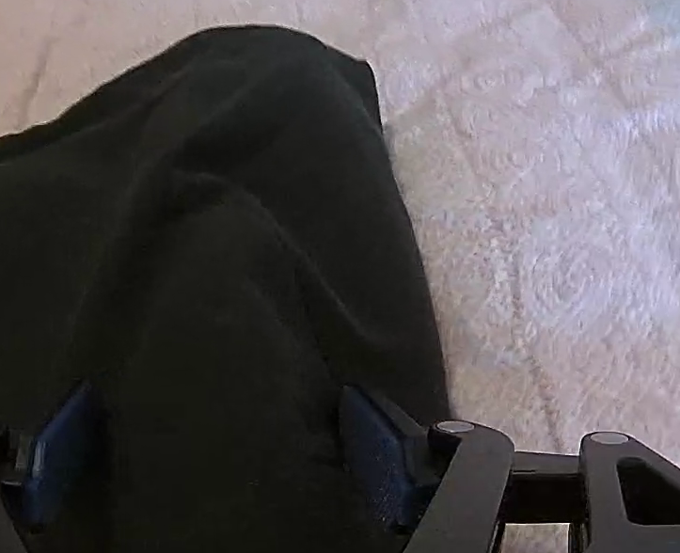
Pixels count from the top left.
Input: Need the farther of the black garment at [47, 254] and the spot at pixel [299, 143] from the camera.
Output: The spot at pixel [299, 143]
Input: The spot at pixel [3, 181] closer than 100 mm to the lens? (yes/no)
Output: No
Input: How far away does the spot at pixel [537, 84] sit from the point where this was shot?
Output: 260 mm
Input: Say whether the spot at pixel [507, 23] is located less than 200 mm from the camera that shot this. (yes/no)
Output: No
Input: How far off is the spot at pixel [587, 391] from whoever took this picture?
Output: 175 mm
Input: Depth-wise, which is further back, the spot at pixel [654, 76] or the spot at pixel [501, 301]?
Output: The spot at pixel [654, 76]
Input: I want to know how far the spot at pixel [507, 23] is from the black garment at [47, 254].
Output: 235 mm
